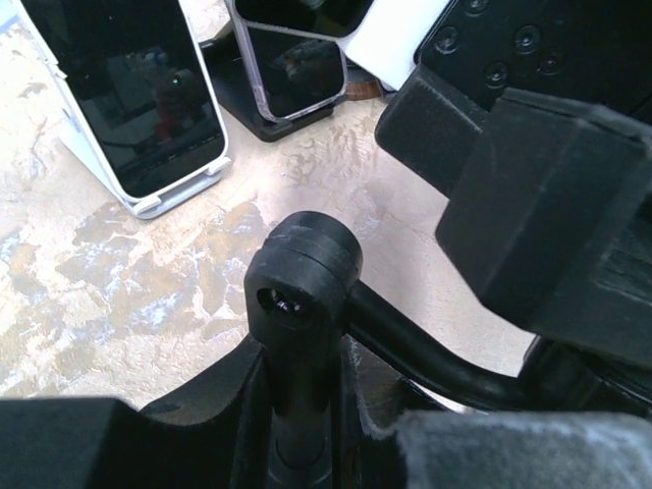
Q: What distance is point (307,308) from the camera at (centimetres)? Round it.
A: Estimated at 7 centimetres.
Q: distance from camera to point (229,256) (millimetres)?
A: The camera is 259 millimetres from point (229,256).
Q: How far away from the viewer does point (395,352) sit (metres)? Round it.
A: 0.08 metres, roughly.
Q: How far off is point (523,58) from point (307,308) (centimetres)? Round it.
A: Just about 8 centimetres.
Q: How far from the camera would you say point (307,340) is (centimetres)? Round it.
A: The depth is 8 centimetres.
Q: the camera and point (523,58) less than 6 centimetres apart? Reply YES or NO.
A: NO.
